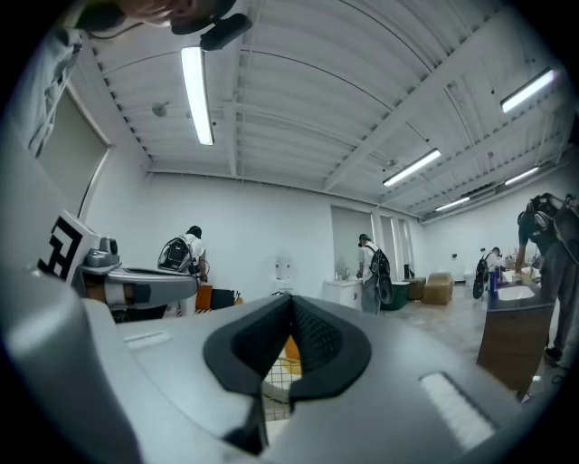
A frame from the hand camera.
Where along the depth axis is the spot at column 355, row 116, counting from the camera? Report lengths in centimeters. Close to 144.7cm.
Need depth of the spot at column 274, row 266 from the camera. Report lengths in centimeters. 246.5cm, roughly.
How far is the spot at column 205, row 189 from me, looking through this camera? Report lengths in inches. Around 96.2in.
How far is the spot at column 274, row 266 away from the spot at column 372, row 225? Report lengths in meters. 2.929m or so.
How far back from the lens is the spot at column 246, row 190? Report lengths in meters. About 2.685m.
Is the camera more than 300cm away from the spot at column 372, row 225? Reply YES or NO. YES
